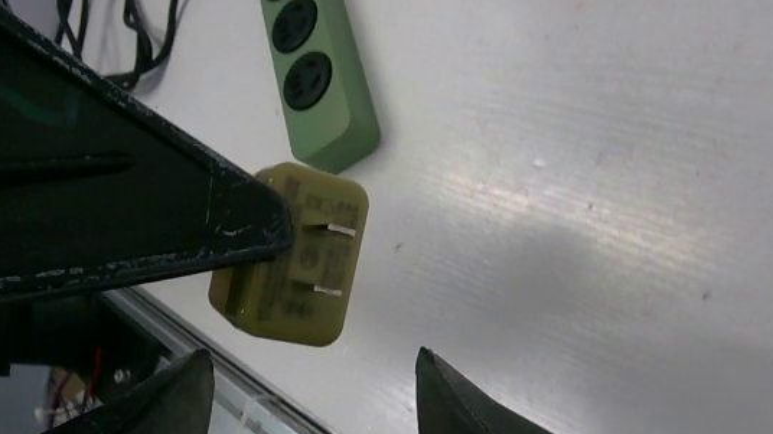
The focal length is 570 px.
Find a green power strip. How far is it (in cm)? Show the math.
Pixel: (313, 55)
Edge pixels: (275, 67), (356, 50)
Apparent size = sqrt((356 - 275)^2 + (67 - 50)^2) = 83 px
Real size ≈ 5.2 cm
Distance from the camera = focal length * real size / apparent size = 570 * 5.2 / 83 = 35.7 cm
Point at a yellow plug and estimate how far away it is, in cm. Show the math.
Pixel: (293, 255)
Edge pixels: (269, 338), (307, 168)
Apparent size = sqrt((307 - 269)^2 + (338 - 168)^2) = 174 px
Real size ≈ 4.0 cm
Distance from the camera = focal length * real size / apparent size = 570 * 4.0 / 174 = 13.1 cm
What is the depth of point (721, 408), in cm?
21.1
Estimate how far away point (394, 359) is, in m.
0.304
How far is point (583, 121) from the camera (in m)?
0.259
